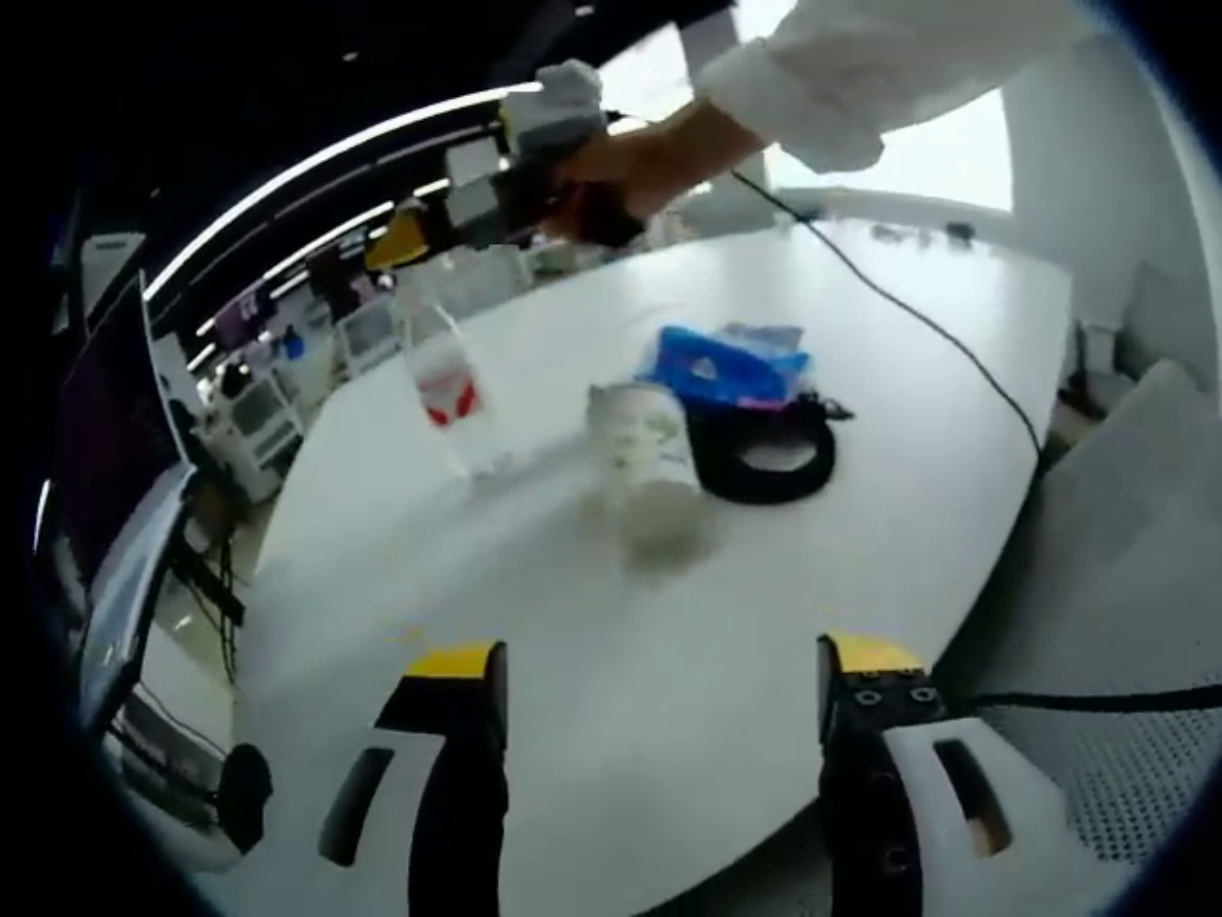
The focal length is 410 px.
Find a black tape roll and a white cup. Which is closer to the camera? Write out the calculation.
Black tape roll: pixel (722, 434), depth ≈ 29.5 cm
White cup: pixel (634, 419), depth ≈ 23.6 cm
Depths: 23.6 < 29.5
Closer to the camera: white cup
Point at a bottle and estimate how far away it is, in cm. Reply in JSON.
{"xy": [455, 405], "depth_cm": 28.1}
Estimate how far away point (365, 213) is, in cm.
353.8
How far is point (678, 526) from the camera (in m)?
0.238
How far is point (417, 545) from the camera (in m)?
0.285
